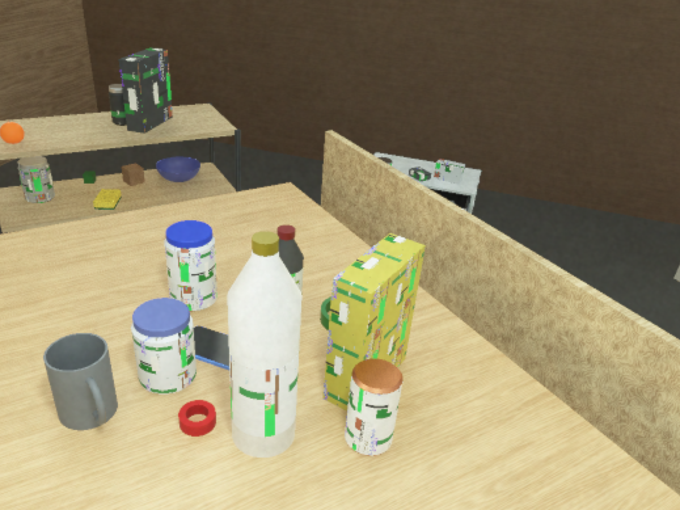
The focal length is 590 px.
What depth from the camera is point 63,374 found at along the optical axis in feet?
2.401

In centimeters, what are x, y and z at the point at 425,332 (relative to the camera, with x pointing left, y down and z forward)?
(-14.9, 13.6, 103.9)

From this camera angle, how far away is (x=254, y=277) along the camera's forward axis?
0.653 meters

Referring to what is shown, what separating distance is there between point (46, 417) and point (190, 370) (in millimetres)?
207

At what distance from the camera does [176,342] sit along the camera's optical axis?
81.2cm

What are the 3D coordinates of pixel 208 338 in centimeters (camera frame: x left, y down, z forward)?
(21.8, 13.9, 96.2)

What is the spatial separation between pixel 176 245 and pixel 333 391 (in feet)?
1.175

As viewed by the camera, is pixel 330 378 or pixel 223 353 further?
pixel 223 353

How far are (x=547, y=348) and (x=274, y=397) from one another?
0.564m

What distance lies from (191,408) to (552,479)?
499mm

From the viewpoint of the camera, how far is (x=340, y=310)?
30.82 inches

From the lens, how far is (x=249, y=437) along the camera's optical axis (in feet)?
2.477

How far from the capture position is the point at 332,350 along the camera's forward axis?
32.38 inches

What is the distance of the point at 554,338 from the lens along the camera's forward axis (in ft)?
3.417

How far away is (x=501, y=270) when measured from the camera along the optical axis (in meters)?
1.118

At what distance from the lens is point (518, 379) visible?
3.119ft

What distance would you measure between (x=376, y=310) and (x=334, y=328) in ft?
0.220

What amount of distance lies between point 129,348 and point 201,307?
147mm

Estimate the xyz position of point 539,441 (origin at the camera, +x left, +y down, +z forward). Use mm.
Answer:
(-282, 265, 840)
